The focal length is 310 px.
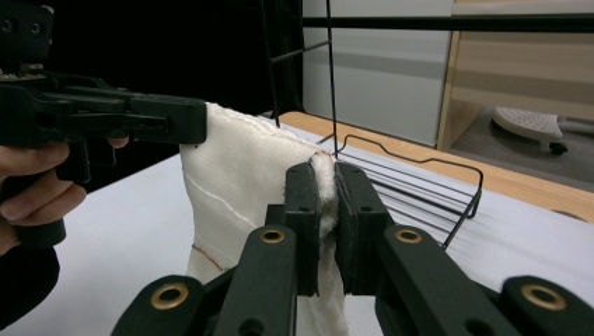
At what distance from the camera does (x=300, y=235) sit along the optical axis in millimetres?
77

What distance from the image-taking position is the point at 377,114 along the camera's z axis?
1.67m

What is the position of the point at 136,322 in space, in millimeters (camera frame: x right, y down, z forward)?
(-26, 25, 48)

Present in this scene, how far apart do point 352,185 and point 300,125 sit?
23.30 inches

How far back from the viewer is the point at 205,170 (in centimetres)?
18.0

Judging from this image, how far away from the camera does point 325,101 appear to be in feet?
6.10

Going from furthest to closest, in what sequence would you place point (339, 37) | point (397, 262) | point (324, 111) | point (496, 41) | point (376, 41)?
point (324, 111)
point (339, 37)
point (376, 41)
point (496, 41)
point (397, 262)

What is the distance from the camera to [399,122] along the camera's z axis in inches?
62.92

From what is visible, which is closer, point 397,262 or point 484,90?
point 397,262

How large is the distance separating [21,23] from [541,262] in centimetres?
45.2

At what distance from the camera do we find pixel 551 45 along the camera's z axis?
109.0 centimetres

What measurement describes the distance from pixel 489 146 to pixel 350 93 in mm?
796

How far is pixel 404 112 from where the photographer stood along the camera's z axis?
1.56 metres

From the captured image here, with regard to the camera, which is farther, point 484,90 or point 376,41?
point 376,41

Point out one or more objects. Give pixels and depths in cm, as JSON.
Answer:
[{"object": "cloth", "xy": [238, 174], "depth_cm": 17.1}]

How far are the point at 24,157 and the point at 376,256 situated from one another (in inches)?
7.11

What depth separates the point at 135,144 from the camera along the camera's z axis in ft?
4.86

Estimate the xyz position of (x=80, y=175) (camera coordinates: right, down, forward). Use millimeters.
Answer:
(-126, 5, 176)
